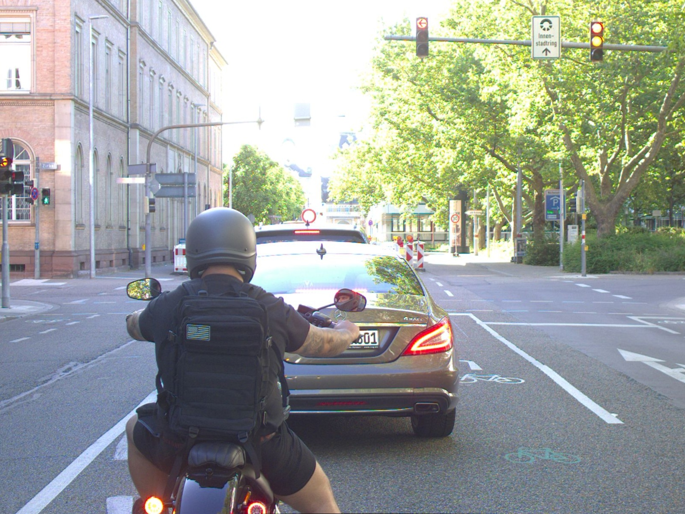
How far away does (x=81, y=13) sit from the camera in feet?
159

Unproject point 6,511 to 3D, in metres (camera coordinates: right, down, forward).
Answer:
(-1.87, 1.40, 8.18)

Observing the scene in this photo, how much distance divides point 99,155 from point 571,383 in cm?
3839

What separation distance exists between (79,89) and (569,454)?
4009cm

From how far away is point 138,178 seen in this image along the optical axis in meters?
52.1

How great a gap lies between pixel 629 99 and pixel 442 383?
48902mm

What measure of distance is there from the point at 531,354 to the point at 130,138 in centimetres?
4142

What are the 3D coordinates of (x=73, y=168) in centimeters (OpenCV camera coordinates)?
(-885, -289, 4837)

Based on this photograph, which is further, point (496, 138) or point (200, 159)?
point (200, 159)

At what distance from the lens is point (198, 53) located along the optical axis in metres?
79.6

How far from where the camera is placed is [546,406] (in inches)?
509

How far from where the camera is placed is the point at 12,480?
365 inches

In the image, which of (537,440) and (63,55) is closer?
(537,440)

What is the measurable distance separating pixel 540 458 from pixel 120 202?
46.6 metres

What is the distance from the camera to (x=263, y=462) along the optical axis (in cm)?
494

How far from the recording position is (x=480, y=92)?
6892 cm

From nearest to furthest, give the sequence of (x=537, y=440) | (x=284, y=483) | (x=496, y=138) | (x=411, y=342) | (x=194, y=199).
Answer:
(x=284, y=483), (x=411, y=342), (x=537, y=440), (x=496, y=138), (x=194, y=199)

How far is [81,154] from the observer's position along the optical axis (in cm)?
4838

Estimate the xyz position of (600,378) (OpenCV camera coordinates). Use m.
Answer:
(2.72, 1.27, 15.46)

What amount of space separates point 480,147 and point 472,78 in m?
3.91

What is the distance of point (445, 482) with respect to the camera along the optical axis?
894cm

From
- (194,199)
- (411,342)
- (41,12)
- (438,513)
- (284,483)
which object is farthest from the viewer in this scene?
(194,199)

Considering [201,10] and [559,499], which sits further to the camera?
[201,10]
